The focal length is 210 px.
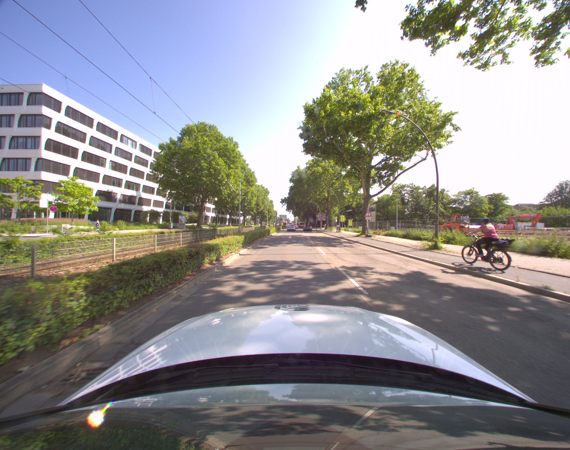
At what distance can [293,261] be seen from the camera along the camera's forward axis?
8.44 m

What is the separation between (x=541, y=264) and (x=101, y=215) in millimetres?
64267

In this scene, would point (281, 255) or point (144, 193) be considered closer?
point (281, 255)

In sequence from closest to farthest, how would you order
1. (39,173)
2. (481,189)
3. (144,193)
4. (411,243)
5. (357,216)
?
(411,243) → (39,173) → (481,189) → (144,193) → (357,216)

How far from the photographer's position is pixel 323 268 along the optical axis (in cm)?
712

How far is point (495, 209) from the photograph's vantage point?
5402 cm

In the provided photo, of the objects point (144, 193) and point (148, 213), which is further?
point (144, 193)

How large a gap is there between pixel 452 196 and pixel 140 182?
78.4 m

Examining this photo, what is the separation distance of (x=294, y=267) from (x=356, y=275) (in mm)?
1987

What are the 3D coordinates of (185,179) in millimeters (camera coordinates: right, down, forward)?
(-21047, -8847, 43205)

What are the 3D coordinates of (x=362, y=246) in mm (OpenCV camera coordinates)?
(5128, 1585, 14892)

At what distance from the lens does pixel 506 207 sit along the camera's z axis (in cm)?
5281

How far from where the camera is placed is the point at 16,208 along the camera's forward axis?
92.2ft

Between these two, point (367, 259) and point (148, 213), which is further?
point (148, 213)

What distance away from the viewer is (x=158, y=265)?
15.7 feet

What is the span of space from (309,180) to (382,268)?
43.8m

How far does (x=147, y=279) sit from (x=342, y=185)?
129 feet

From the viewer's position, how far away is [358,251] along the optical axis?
12186mm

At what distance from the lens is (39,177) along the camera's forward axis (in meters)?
34.3

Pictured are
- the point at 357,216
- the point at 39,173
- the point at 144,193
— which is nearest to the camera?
the point at 39,173

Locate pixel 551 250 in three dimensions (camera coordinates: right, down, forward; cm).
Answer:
(1182, 118, 960)

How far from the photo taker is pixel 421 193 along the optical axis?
47476 mm

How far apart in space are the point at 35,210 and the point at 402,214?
6187 centimetres
